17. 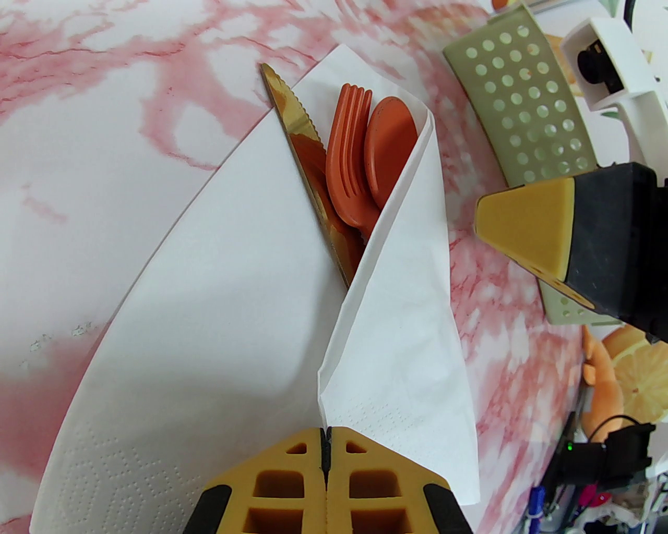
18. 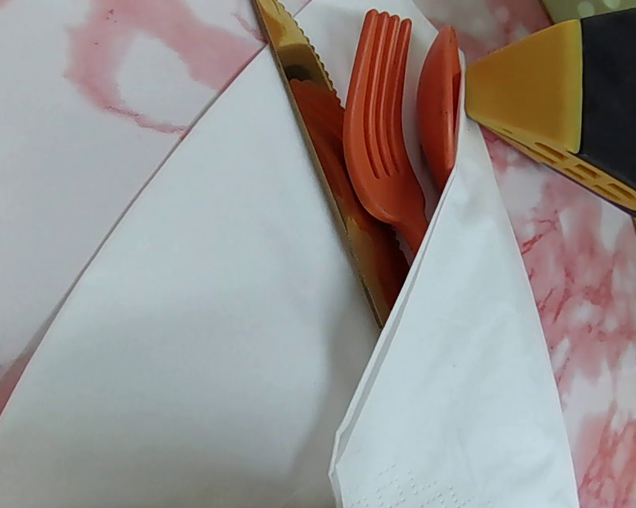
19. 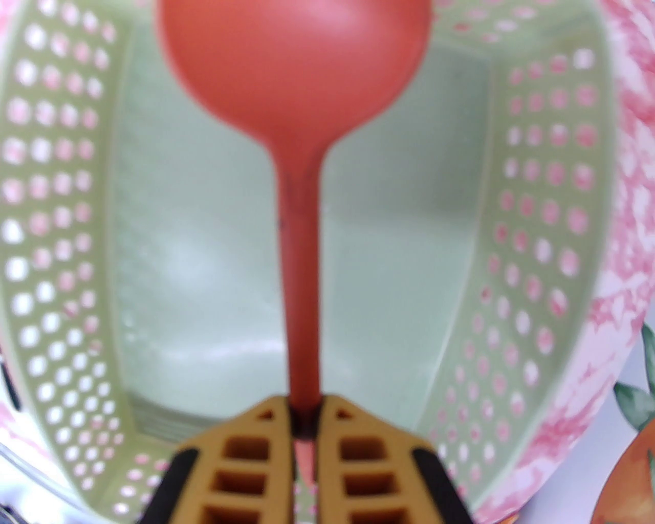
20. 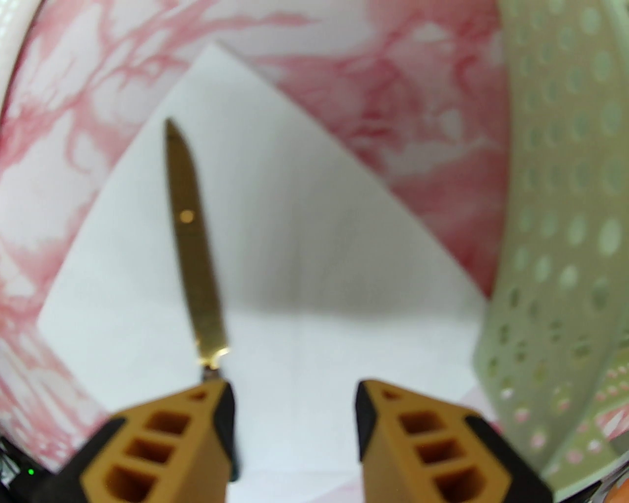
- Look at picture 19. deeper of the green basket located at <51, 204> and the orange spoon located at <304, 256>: green basket
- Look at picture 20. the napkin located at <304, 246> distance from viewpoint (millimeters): 128
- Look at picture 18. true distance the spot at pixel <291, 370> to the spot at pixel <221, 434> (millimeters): 19
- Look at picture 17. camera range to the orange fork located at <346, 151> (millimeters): 114
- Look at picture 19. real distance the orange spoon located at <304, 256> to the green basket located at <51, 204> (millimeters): 117
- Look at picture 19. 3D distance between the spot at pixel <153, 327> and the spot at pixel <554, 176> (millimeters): 207
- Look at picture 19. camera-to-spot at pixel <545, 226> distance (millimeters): 106
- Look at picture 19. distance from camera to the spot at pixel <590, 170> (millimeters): 80
